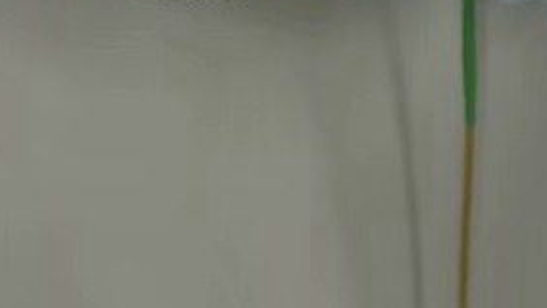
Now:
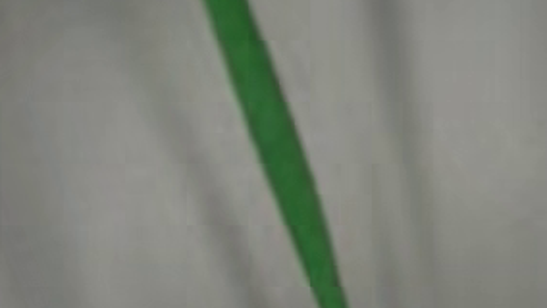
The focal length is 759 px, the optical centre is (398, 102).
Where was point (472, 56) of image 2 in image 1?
[507, 50]
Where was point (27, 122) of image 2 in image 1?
[343, 55]
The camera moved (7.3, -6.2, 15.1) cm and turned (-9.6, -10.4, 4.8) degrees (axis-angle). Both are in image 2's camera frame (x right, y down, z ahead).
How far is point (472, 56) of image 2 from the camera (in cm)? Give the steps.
Same point in image 1: (507, 50)
Lens distortion: small
With the camera's turn undone = (507, 50) rotated by (9.6, 10.4, -4.8) degrees = (648, -102)
Shift in x = 648 - 472 = 176 px
Pixels from centre = 648 - 398 = 250 px
Depth = (focal length * move right - pixels from centre * move ahead) / shift = (759 * 7.3 - 250 * 15.1) / 176 = (5540.7 - 3775) / 176 = 1765.7 / 176 = 10.0 cm
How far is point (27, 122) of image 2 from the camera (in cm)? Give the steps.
Same point in image 1: (343, 55)
Lens distortion: small
With the camera's turn undone = (343, 55) rotated by (9.6, 10.4, -4.8) degrees = (472, -77)
Shift in x = 472 - 27 = 445 px
Pixels from centre = 472 - 398 = 74 px
Depth = (focal length * move right - pixels from centre * move ahead) / shift = (759 * 7.3 - 74 * 15.1) / 445 = (5540.7 - 1117.4) / 445 = 4423.3 / 445 = 9.9 cm
